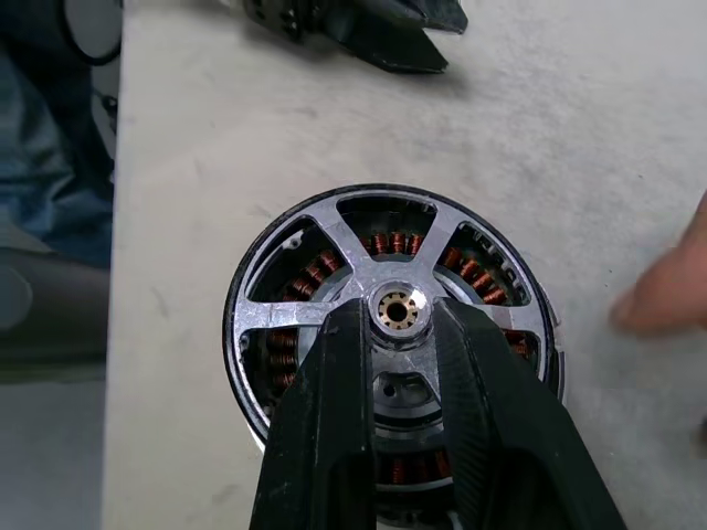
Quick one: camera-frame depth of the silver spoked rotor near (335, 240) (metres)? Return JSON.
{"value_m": 0.126}
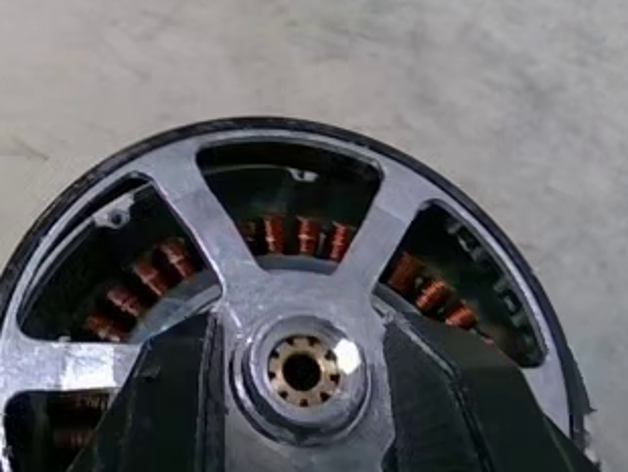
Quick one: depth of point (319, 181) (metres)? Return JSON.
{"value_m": 0.138}
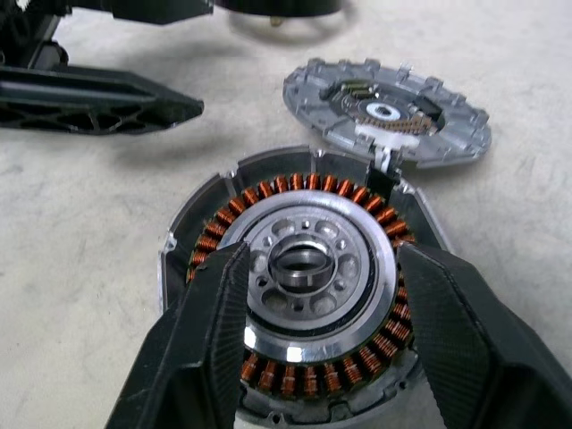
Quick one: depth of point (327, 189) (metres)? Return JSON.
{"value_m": 0.129}
